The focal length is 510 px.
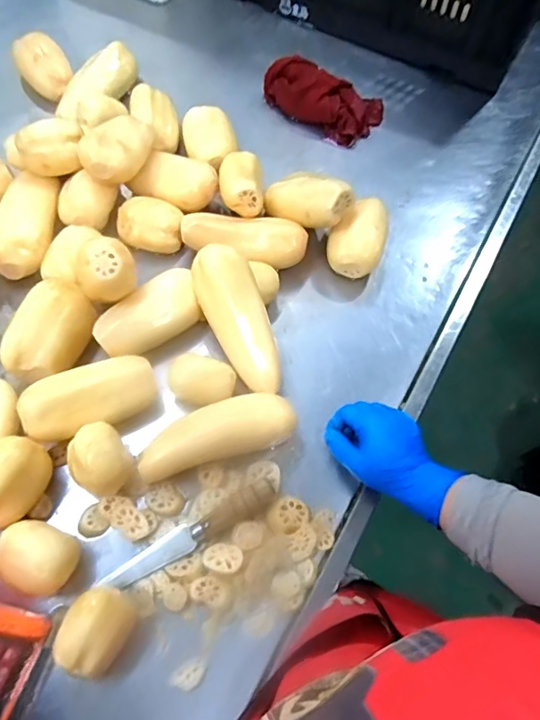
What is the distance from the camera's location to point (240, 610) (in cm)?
52.4

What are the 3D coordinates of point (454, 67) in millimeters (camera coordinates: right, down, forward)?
(333, -529, 925)

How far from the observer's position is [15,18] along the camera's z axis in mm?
991

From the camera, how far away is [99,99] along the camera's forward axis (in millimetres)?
782

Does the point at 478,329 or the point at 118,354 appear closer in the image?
the point at 118,354

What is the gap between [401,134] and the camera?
0.855 metres

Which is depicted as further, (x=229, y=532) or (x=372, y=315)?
(x=372, y=315)

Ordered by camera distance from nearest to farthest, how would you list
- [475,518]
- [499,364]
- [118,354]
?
[475,518]
[118,354]
[499,364]

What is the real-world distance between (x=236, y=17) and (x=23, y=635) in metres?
1.099

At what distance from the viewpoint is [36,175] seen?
2.334 feet

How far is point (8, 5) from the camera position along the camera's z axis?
1001mm

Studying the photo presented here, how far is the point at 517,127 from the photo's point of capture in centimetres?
86.9

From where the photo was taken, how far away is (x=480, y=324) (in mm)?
1510

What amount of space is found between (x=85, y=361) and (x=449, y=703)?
547mm

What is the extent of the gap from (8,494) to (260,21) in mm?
969

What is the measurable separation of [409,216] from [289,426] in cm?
40.5

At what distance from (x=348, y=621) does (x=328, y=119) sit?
0.733 meters

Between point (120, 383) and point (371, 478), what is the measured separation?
0.296 meters

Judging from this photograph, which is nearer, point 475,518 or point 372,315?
point 475,518

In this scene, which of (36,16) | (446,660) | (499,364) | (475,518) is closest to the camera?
(446,660)

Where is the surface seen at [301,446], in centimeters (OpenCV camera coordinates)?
(3.9, 10.7, 63.2)

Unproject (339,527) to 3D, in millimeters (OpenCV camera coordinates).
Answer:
(76, 183, 558)

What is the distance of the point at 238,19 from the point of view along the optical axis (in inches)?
40.18
